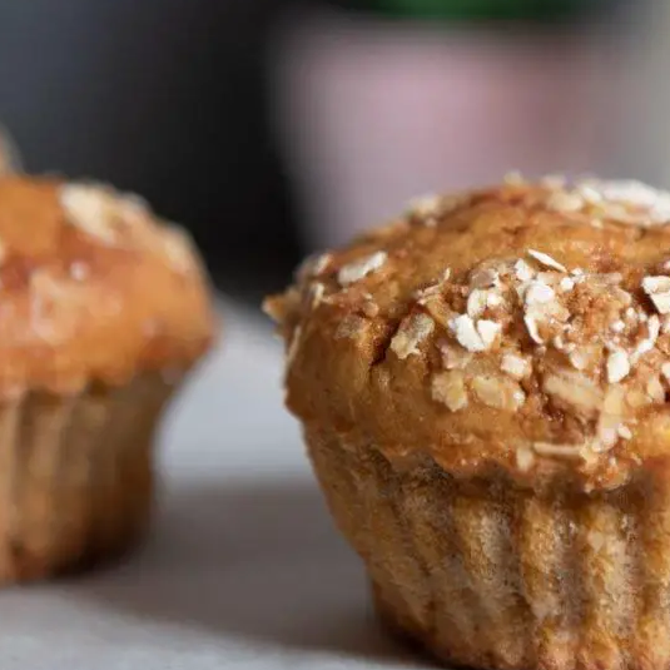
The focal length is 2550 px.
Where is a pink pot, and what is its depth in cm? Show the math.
Position in the image: (433, 113)
Edge pixels: (281, 130), (616, 89)
Size in pixels = sqrt((616 - 281)^2 + (130 - 89)^2) = 337 px
Physical size: about 8.0 cm
Distance from the camera = focal length * physical size / size in pixels = 2550 * 8.0 / 337 = 60.5 cm
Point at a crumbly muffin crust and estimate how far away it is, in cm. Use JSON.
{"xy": [574, 333], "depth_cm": 30.0}
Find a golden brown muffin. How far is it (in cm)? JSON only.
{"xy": [586, 426], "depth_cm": 29.5}
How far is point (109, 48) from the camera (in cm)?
67.1
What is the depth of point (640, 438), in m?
0.296
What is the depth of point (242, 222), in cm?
69.9
